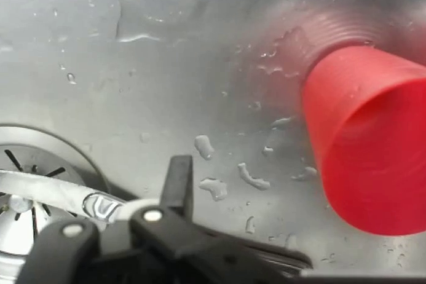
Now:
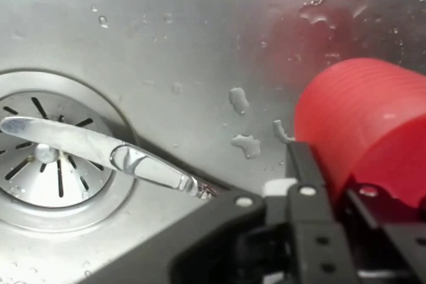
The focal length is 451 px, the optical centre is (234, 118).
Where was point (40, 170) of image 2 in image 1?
[15, 219]
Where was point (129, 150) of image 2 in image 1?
[100, 198]
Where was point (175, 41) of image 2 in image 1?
[141, 94]
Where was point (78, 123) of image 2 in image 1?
[51, 173]
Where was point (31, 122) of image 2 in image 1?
[4, 175]
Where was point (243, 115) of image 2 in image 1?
[209, 160]
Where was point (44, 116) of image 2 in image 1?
[18, 167]
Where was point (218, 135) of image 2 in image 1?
hidden
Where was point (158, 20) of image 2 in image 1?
[123, 75]
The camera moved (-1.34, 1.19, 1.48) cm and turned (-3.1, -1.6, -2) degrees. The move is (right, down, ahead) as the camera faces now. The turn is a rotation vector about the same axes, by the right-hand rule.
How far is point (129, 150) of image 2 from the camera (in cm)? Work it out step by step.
In image 1: (100, 198)
Lens distortion: small
With the camera's turn undone = (100, 198) rotated by (3.1, 1.6, 2) degrees = (112, 168)
Shift in y = 168 - 150 = 18 px
Pixels from centre = 168 - 118 = 50 px
Depth = (focal length · move down - pixels from centre · move ahead) / shift = (451 · 1.19 - 50 · 1.48) / 18 = (536.69 - 74) / 18 = 462.69 / 18 = 25.7 cm
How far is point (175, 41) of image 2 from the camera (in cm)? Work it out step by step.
In image 1: (141, 94)
Lens distortion: small
With the camera's turn undone = (141, 94) rotated by (3.1, 1.6, 2) degrees = (155, 67)
Shift in y = 67 - 41 = 26 px
Pixels from centre = 67 - 118 = -51 px
Depth = (focal length · move down - pixels from centre · move ahead) / shift = (451 · 1.19 - (-51) · 1.48) / 26 = (536.69 - (-75.48)) / 26 = 612.17 / 26 = 23.5 cm
